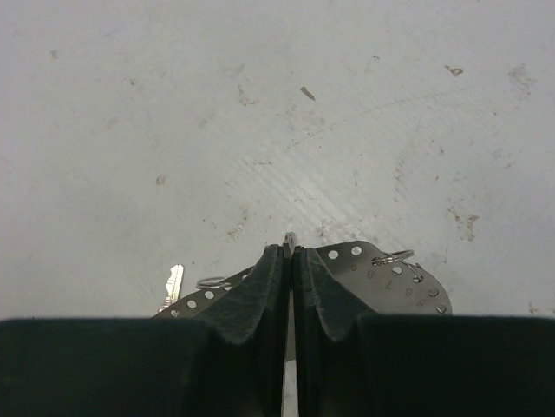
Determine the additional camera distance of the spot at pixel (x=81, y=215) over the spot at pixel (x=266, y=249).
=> 111 millimetres
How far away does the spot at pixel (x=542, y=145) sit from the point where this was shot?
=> 208 millimetres
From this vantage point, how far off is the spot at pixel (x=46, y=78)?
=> 282 millimetres
